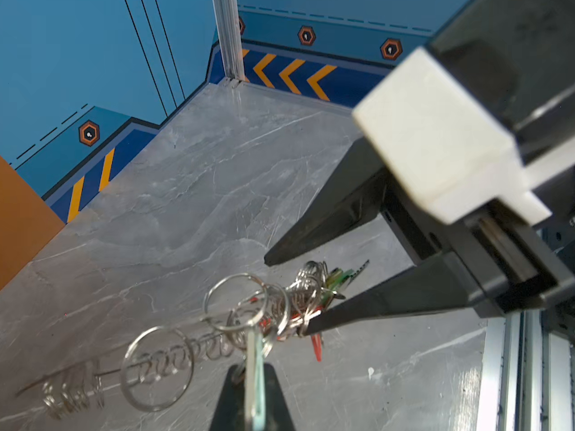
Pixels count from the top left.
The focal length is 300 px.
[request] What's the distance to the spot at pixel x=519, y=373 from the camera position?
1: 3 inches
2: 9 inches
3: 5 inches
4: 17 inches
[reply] 4
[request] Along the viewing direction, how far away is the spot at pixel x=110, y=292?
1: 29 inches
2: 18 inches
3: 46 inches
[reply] 2
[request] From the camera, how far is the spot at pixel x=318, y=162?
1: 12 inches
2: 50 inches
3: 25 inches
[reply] 3
